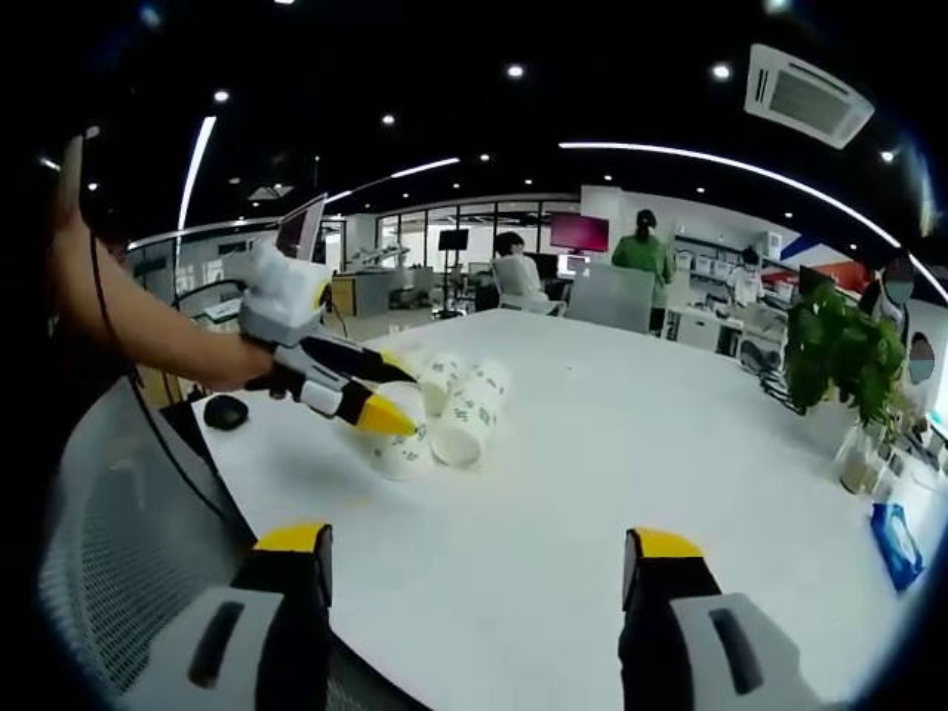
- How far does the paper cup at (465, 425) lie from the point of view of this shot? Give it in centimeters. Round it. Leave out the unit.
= 31
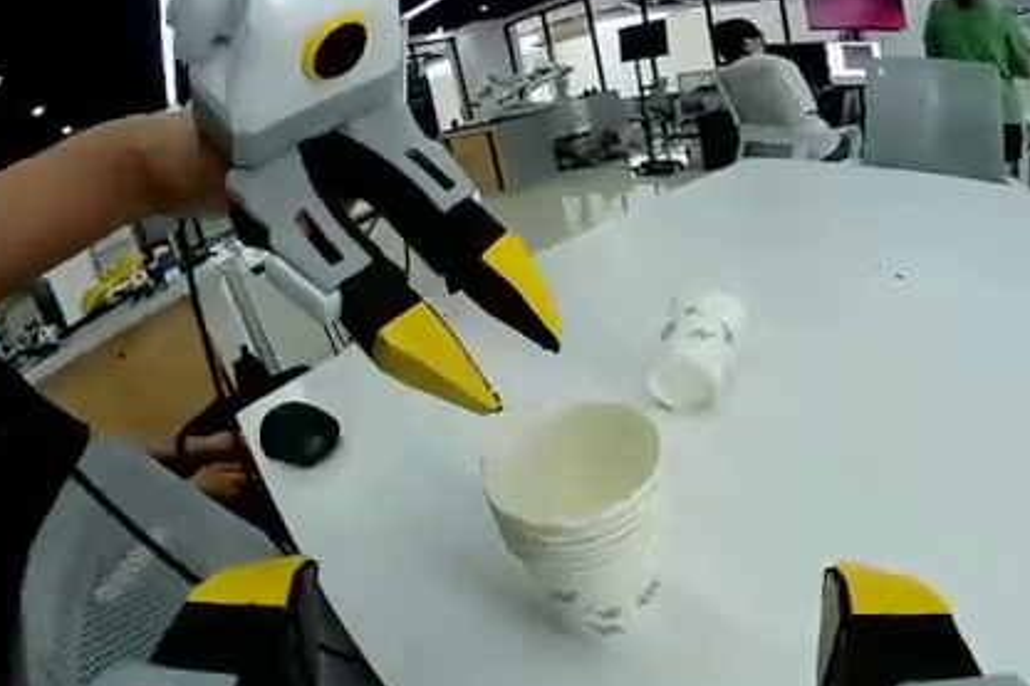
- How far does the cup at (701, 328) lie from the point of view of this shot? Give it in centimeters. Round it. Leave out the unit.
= 38
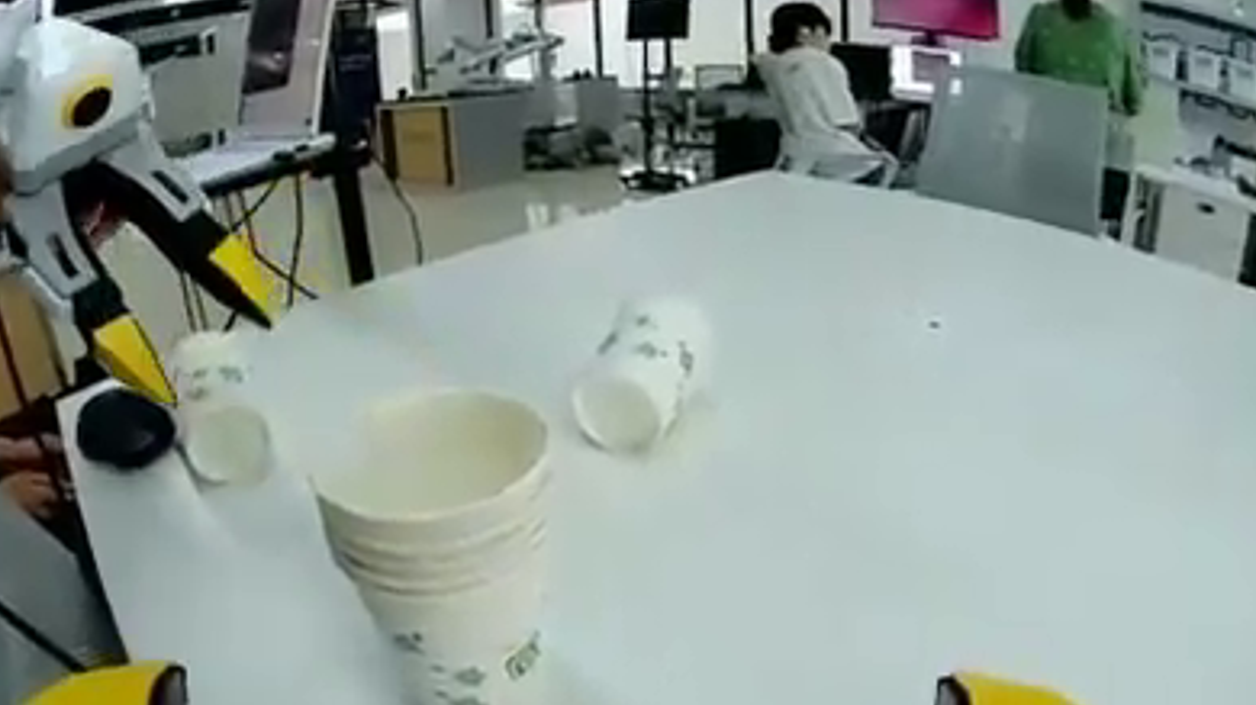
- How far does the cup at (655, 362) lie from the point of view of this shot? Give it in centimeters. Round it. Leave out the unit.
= 37
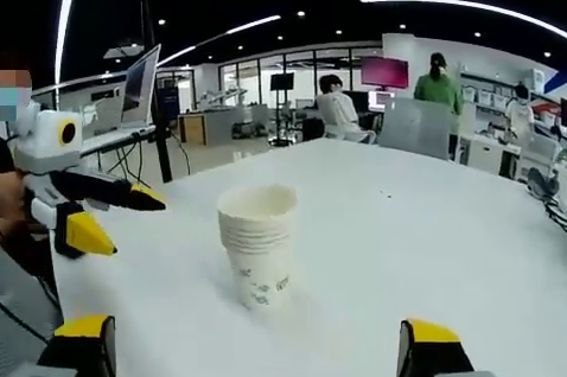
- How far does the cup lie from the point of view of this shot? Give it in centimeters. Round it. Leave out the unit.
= 23
